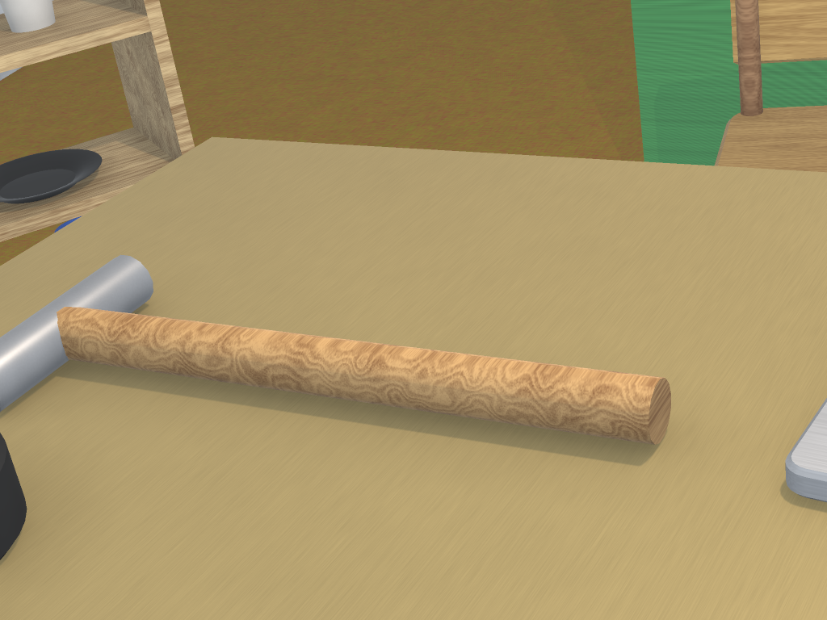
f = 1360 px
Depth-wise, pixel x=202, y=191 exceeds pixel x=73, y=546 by 0.311 metres.
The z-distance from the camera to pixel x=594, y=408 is 0.499 metres.
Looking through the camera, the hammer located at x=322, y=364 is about 0.557 metres away.
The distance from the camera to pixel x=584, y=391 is 0.502 metres.
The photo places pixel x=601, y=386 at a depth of 0.501 metres.
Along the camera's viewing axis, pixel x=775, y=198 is 0.681 metres out.
